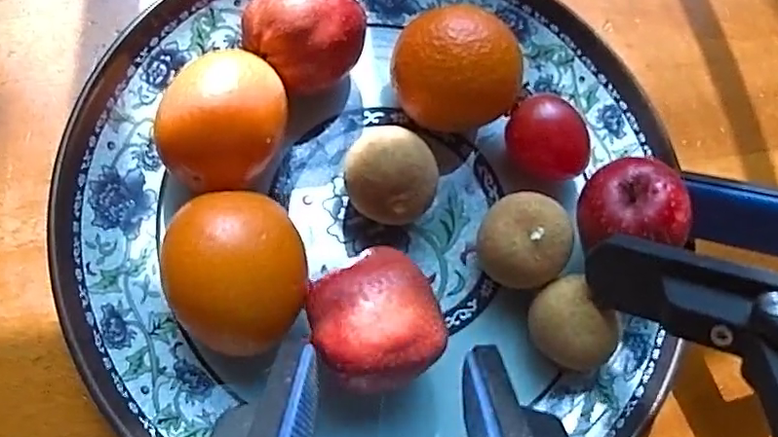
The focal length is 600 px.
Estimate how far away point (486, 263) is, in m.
0.150
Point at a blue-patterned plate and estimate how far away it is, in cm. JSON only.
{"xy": [69, 224], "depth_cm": 13.0}
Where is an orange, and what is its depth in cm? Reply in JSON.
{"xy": [233, 273], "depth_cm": 12.0}
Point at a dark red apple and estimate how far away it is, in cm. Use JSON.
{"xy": [635, 202], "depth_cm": 13.5}
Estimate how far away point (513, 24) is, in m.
0.184
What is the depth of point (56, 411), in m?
0.132
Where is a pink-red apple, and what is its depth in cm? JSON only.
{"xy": [375, 321], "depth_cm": 11.9}
